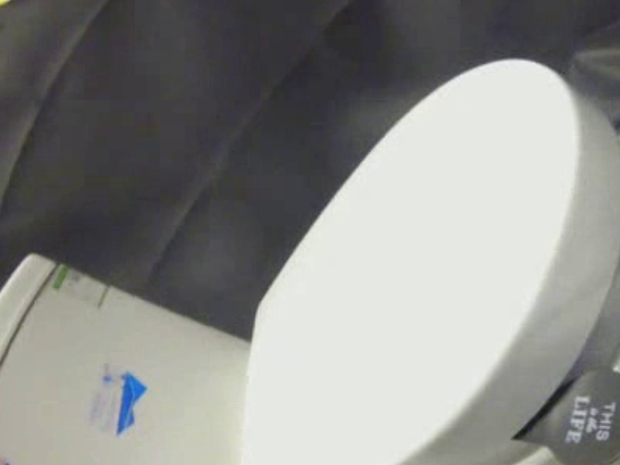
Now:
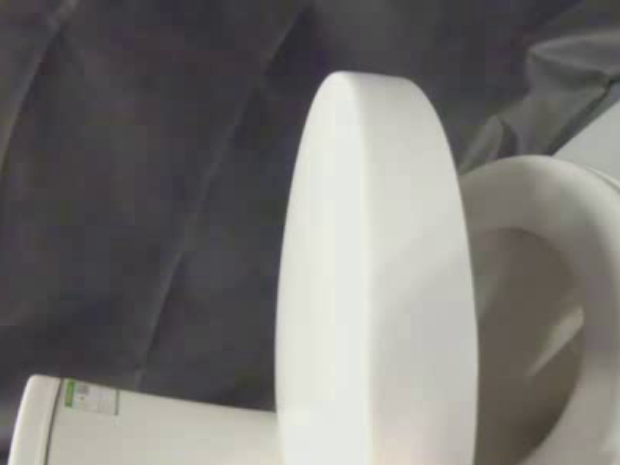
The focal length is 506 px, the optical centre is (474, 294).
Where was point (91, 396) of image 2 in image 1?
[80, 285]
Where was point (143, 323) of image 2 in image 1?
[153, 241]
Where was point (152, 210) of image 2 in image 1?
[187, 143]
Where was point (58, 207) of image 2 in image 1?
[100, 123]
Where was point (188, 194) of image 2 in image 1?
[225, 135]
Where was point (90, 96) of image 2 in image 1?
[157, 25]
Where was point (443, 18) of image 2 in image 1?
[501, 11]
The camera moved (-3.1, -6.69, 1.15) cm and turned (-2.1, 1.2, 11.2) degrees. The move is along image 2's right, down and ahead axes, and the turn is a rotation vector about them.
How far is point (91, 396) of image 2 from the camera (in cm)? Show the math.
Same point in image 1: (80, 285)
Lens distortion: too large to triangulate
Depth ≈ 46.2 cm
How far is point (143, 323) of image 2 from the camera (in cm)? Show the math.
Same point in image 1: (153, 241)
Lens distortion: too large to triangulate
Depth ≈ 85.4 cm
